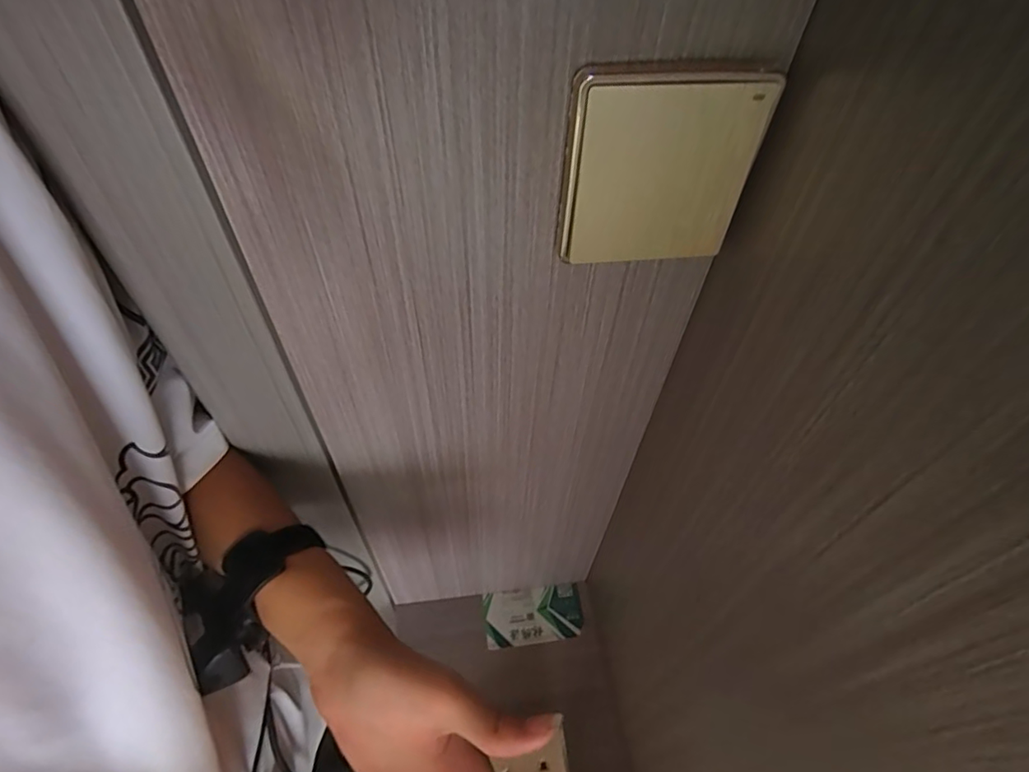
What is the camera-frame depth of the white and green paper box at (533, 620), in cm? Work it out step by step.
Edges: (484, 623), (582, 609)
True size across the view ≈ 12.2 cm
Size in the image = √((582 − 484)² + (623 − 609)²) = 99 px
Focal length ≈ 520 px
Distance from the camera = focal length × true size ÷ size in the image = 520 × 12.2 ÷ 99 = 64.1 cm
